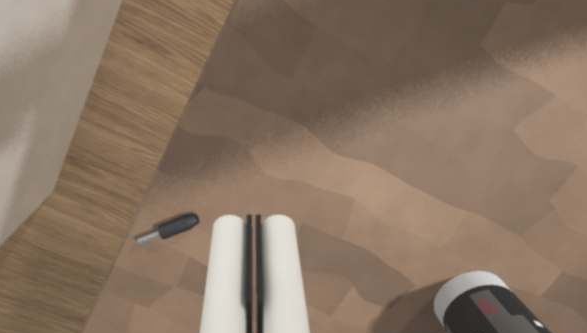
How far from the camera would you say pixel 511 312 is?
0.27 metres

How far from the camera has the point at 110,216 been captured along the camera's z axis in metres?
1.17

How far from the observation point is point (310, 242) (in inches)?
10.87

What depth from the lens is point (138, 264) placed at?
26.5cm

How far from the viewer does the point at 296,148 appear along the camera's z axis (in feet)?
0.81

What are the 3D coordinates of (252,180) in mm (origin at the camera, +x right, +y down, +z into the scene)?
(-27, 9, 251)

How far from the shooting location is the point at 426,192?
0.893 feet

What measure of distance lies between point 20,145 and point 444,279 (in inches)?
30.06

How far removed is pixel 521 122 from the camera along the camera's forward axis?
0.26m

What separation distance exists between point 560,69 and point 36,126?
83.8 centimetres

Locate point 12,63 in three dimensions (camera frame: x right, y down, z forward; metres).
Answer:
(-0.417, -0.153, 0.530)

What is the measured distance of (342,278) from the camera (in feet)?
0.96

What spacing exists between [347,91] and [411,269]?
14.5cm

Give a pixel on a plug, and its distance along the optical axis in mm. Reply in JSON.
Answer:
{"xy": [172, 228], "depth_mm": 246}
